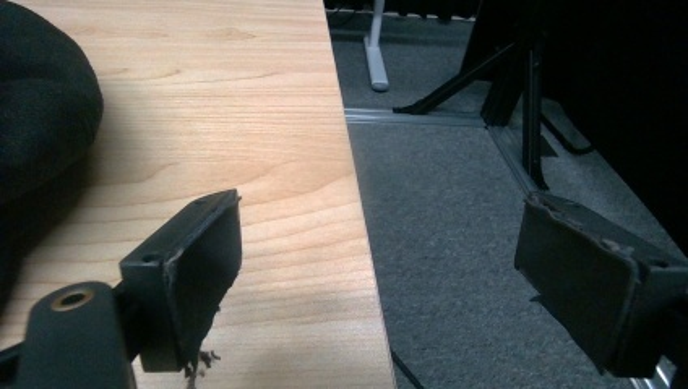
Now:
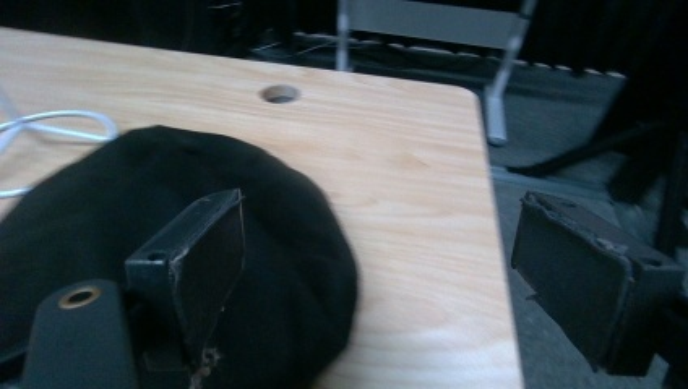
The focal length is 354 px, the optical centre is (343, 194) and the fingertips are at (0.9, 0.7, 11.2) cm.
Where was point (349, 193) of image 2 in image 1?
[144, 67]
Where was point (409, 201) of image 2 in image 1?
[227, 67]
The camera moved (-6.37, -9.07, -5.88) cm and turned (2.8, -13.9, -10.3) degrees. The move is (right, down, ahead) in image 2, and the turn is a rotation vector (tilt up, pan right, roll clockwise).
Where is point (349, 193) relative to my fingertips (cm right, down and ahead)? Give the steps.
In image 1: (144, 67)
Lens distortion: small
With the camera's turn undone = (144, 67) rotated by (-2.8, 13.9, 10.3) degrees = (268, 74)
Disparity in y = 74 - 193 = -119 px
Pixels from centre = 74 - 194 = -120 px
Depth = (focal length * move down - pixels from centre * move ahead) / disparity = (354 * (-9.07) - (-120) * (-5.88)) / (-119) = (-3210.78 - 705.6) / (-119) = -3916.38 / (-119) = 32.9 cm
Right of the camera = (x - centre x) * depth / focal length = (349 - 343) * 32.9 / 354 = 0.6 cm
Down from the camera = (y - centre y) * depth / focal length = (193 - 194) * 32.9 / 354 = -0.1 cm
Offset = (right, down, depth) - fingertips = (0.6, -0.1, 32.9) - (0.9, 0.7, 11.2) = (-0.3, -0.8, 21.7) cm
Would closing now pinch that exact spot? no
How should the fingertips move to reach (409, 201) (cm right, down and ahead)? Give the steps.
In image 1: (227, 67)
Lens distortion: small
With the camera's turn undone = (227, 67) rotated by (-2.8, 13.9, 10.3) degrees = (339, 81)
Disparity in y = 81 - 201 = -120 px
Pixels from centre = 81 - 194 = -113 px
Depth = (focal length * move down - pixels from centre * move ahead) / disparity = (354 * (-9.07) - (-113) * (-5.88)) / (-120) = (-3210.78 - 664.44) / (-120) = -3875.22 / (-120) = 32.3 cm
Right of the camera = (x - centre x) * depth / focal length = (409 - 343) * 32.3 / 354 = 6.0 cm
Down from the camera = (y - centre y) * depth / focal length = (201 - 194) * 32.3 / 354 = 0.6 cm
Offset = (right, down, depth) - fingertips = (6.0, 0.6, 32.3) - (0.9, 0.7, 11.2) = (5.1, -0.1, 21.1) cm
Would closing now pinch that exact spot? no
